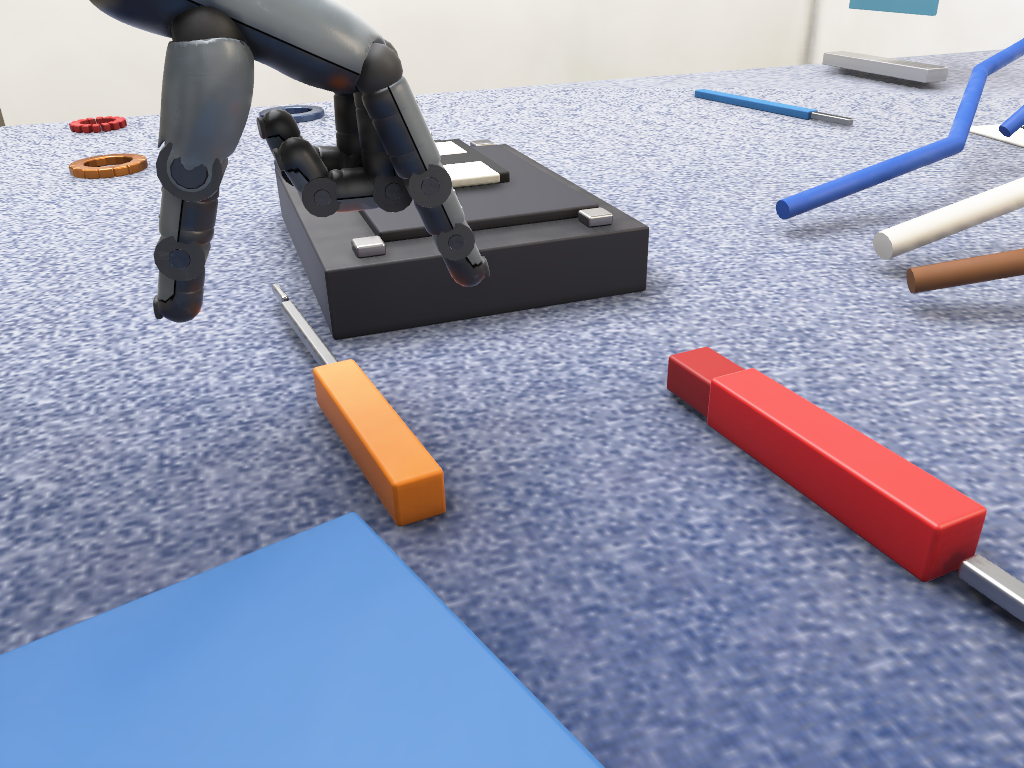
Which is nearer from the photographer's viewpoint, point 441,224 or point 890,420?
point 441,224

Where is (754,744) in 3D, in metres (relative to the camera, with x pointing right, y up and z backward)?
(0.071, -0.106, -0.249)

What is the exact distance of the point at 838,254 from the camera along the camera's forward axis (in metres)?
0.627

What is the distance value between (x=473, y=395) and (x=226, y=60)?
0.210m

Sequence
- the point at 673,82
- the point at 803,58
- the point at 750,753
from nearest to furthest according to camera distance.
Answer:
1. the point at 750,753
2. the point at 673,82
3. the point at 803,58

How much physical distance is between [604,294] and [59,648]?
41.1cm

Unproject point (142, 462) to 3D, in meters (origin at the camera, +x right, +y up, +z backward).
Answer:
(-0.171, -0.036, -0.394)

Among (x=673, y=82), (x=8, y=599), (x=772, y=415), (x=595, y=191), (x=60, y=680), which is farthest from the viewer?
(x=673, y=82)

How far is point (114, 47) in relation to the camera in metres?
1.719

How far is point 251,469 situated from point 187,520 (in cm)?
4.1

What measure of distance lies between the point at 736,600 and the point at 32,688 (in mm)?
219

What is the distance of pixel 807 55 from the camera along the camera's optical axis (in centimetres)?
224.9

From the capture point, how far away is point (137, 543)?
0.340m

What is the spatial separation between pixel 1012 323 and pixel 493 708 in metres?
0.457

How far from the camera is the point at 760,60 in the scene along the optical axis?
2210mm

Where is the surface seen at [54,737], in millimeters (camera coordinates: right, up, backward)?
(-99, -77, -184)

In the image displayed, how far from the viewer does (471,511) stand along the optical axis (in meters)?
0.354

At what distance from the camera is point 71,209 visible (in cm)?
78.2

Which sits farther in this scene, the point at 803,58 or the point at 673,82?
the point at 803,58

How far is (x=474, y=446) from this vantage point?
1.311ft

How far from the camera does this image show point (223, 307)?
0.561 m

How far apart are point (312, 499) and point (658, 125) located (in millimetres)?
843
